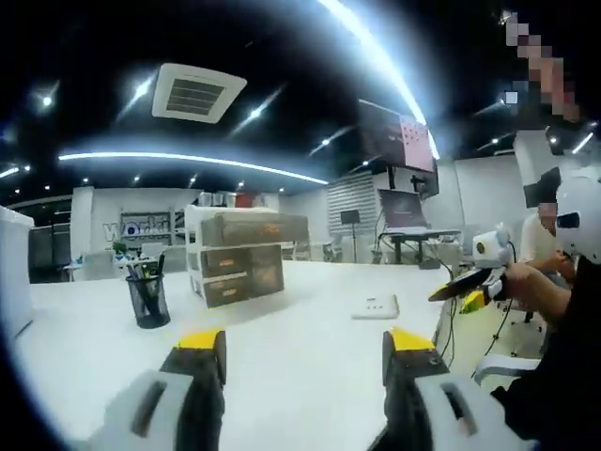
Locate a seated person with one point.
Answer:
[537,235]

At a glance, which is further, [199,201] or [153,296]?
[199,201]

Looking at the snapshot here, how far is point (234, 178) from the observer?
5084 millimetres

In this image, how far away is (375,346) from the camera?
226 millimetres

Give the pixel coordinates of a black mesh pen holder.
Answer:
(149, 296)

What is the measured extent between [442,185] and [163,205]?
7.175m

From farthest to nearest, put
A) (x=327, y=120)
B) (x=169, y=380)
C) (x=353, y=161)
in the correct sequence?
(x=353, y=161) > (x=327, y=120) > (x=169, y=380)

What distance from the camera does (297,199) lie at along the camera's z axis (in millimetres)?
6340

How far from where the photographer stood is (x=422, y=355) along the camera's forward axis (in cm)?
6.4

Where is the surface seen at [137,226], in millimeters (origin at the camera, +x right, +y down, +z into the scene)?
(-4168, -275, 3642)

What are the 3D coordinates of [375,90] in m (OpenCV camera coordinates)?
(1.003, -2.086, 2.104)

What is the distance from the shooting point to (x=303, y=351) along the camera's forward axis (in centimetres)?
23.4

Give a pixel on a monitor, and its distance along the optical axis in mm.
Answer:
(395, 141), 906 mm

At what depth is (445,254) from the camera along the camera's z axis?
1916 mm

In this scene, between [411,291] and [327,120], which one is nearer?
[411,291]

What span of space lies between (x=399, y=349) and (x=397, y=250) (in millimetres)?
1073

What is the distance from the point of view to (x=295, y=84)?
2.021 m

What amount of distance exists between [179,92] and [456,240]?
3629mm

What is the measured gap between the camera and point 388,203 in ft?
3.202

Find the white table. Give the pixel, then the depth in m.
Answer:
(281, 396), 0.146 m

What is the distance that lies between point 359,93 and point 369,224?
11.903 ft
